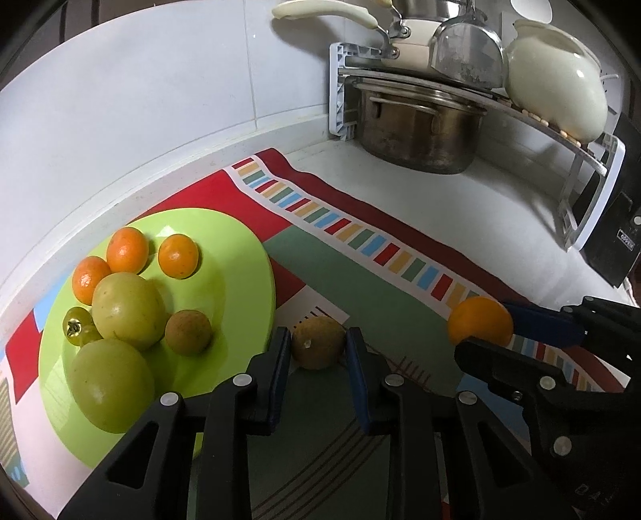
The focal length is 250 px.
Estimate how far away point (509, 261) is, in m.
0.18
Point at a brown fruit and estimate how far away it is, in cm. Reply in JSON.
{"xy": [317, 342], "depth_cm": 11.5}
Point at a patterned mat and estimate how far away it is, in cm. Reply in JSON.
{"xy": [361, 276], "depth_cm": 16.9}
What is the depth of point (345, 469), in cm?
8.8
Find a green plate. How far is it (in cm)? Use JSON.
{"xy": [244, 256], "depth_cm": 15.9}
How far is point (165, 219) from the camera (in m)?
0.19
